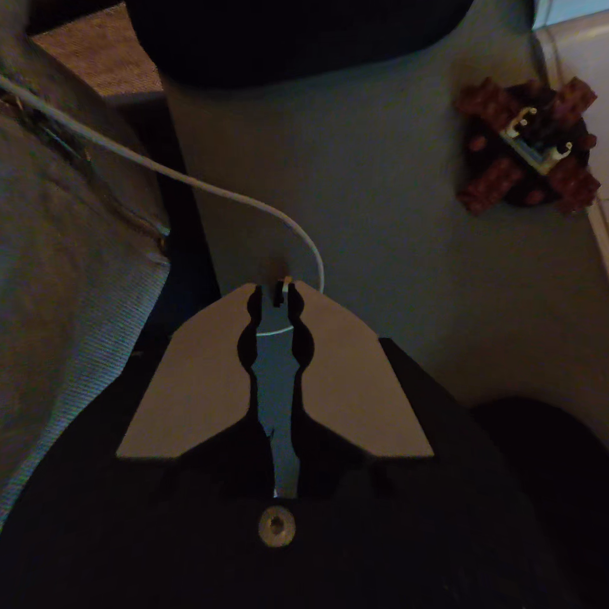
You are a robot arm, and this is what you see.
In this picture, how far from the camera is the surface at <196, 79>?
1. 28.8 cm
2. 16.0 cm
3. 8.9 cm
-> 2
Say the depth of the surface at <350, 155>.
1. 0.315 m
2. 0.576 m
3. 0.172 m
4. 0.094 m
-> 3
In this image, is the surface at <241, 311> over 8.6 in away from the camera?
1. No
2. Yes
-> 1
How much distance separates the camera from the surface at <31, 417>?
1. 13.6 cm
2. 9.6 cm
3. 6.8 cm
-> 2
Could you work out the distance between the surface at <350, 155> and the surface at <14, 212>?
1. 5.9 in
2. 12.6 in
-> 1
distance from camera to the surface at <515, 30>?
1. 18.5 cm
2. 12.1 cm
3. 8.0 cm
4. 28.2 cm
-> 1
